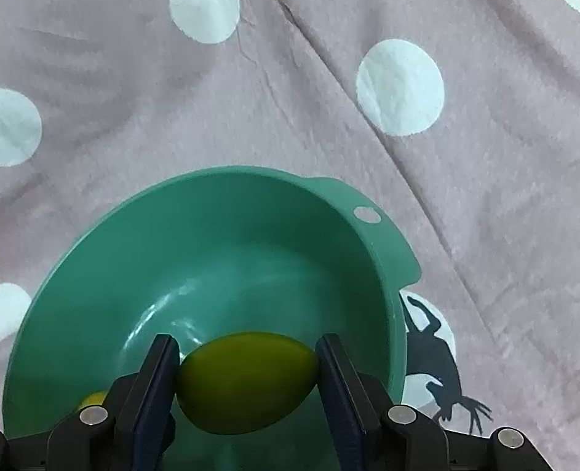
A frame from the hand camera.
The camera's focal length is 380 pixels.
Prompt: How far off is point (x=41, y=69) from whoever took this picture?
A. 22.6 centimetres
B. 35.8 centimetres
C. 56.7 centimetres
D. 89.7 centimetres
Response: A

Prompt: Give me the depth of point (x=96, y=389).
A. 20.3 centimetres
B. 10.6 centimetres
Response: A

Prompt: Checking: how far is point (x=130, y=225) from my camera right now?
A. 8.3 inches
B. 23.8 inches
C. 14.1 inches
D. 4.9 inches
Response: A

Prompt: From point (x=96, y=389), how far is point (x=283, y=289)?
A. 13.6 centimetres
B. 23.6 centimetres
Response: A

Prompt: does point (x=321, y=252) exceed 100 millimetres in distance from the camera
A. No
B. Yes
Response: B

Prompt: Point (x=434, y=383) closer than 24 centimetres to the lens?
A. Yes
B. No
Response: A

